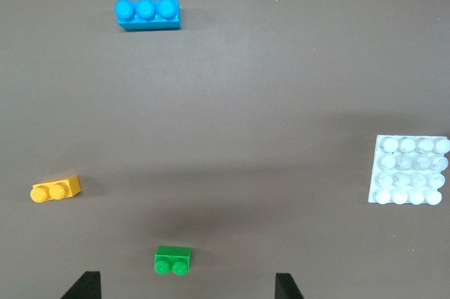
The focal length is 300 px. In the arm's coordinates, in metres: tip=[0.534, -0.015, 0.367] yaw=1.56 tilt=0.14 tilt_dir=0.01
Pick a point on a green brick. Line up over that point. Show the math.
Green brick: at (174, 259)
Going straight down, the gripper lands at: (201, 154)
Offset right in the image ≈ -0.053 m
Offset up in the image ≈ -0.180 m
Image right, in the arm's axes = (cos(yaw), sin(yaw)) = (cos(1.56), sin(1.56)) = (0.011, 1.000)
Image up, in the arm's axes = (-sin(yaw), cos(yaw)) = (-1.000, 0.011)
Move = offset right × image right + offset up × image up = -0.053 × (0.011, 1.000) + (-0.180) × (-1.000, 0.011) = (0.179, -0.055) m
New position = tip + move = (0.534, -0.015) + (0.179, -0.055) = (0.713, -0.070) m
Distance to move = √(0.179² + (-0.055)²) = 0.187 m
Lined up already (within 0.02 m)? 0.187 ≥ 0.02, so no
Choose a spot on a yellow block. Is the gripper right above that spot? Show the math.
Yellow block: at (59, 189)
Going straight down, the gripper lands at: (201, 154)
Offset right in the image ≈ -0.236 m
Offset up in the image ≈ -0.042 m
Image right, in the arm's axes = (cos(yaw), sin(yaw)) = (cos(1.56), sin(1.56)) = (0.011, 1.000)
Image up, in the arm's axes = (-sin(yaw), cos(yaw)) = (-1.000, 0.011)
Move = offset right × image right + offset up × image up = -0.236 × (0.011, 1.000) + (-0.042) × (-1.000, 0.011) = (0.039, -0.236) m
New position = tip + move = (0.534, -0.015) + (0.039, -0.236) = (0.573, -0.251) m
Distance to move = √(0.039² + (-0.236)²) = 0.239 m
Lined up (within 0.02 m)? 0.239 ≥ 0.02, so no
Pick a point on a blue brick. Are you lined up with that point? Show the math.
Blue brick: at (143, 14)
Going straight down, the gripper lands at: (201, 154)
Offset right in the image ≈ -0.080 m
Offset up in the image ≈ 0.223 m
Image right, in the arm's axes = (cos(yaw), sin(yaw)) = (cos(1.56), sin(1.56)) = (0.011, 1.000)
Image up, in the arm's axes = (-sin(yaw), cos(yaw)) = (-1.000, 0.011)
Move = offset right × image right + offset up × image up = -0.080 × (0.011, 1.000) + 0.223 × (-1.000, 0.011) = (-0.224, -0.078) m
New position = tip + move = (0.534, -0.015) + (-0.224, -0.078) = (0.310, -0.093) m
Distance to move = √((-0.224)² + (-0.078)²) = 0.237 m
Lined up (within 0.02 m)? 0.237 ≥ 0.02, so no
